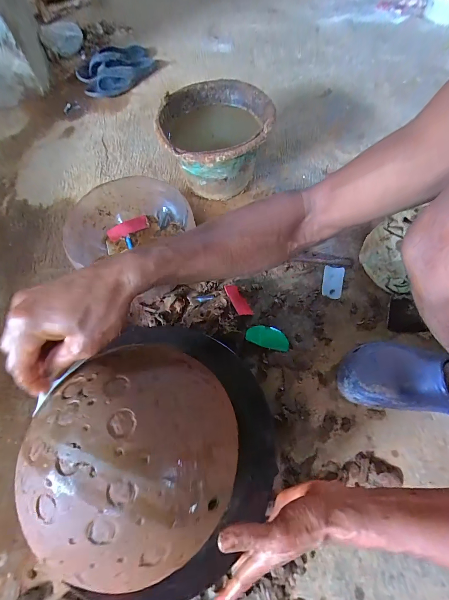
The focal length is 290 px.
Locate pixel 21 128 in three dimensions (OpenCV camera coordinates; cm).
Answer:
(-62.2, -52.4, 88.6)

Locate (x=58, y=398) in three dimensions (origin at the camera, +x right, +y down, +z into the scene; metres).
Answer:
(-0.153, 0.091, 0.266)

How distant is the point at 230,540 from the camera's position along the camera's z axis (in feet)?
0.88

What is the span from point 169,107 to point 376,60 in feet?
2.35

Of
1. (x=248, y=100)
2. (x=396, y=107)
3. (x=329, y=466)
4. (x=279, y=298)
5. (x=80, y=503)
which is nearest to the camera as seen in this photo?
(x=80, y=503)

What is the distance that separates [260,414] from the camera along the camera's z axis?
0.49 metres

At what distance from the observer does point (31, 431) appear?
263 millimetres

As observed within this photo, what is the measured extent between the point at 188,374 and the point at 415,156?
0.934ft

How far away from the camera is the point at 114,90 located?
3.310 ft

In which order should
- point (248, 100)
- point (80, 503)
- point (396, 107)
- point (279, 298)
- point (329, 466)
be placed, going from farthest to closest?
point (396, 107), point (248, 100), point (279, 298), point (329, 466), point (80, 503)

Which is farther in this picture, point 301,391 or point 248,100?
point 248,100

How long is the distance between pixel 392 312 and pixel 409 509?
35.8 cm

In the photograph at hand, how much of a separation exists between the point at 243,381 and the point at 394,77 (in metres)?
1.00

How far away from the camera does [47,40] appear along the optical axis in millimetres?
1127

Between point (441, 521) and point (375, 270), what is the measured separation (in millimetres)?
432

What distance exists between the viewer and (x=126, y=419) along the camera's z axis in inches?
9.56

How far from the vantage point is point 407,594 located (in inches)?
15.62

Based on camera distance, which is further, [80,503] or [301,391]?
[301,391]

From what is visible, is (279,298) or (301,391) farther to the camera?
(279,298)

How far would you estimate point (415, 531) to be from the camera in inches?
10.55

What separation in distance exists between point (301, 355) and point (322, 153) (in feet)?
1.85

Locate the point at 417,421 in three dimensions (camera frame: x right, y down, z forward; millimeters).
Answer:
(325, 204, 488)

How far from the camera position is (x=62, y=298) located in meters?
0.24
